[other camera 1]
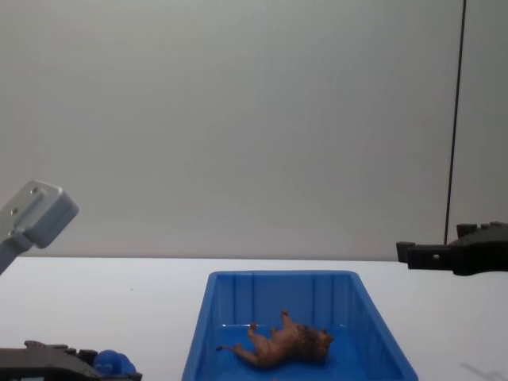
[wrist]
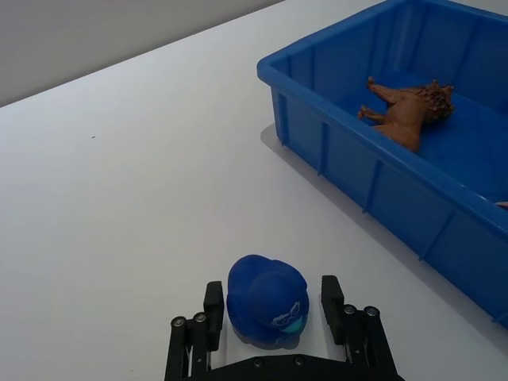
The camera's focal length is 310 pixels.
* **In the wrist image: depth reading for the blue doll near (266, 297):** 150 millimetres
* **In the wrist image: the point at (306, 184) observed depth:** 248 millimetres
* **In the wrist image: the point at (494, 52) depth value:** 244 millimetres
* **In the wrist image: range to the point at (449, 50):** 272 millimetres
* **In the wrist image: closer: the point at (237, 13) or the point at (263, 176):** The point at (263, 176)
